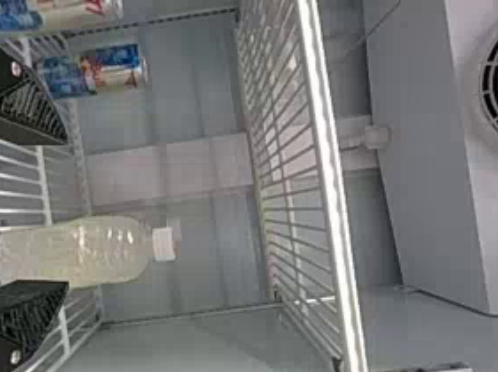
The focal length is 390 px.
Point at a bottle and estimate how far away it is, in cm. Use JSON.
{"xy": [89, 252], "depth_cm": 32.9}
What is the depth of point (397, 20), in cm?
50.6
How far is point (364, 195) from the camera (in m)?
0.62
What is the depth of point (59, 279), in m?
0.33
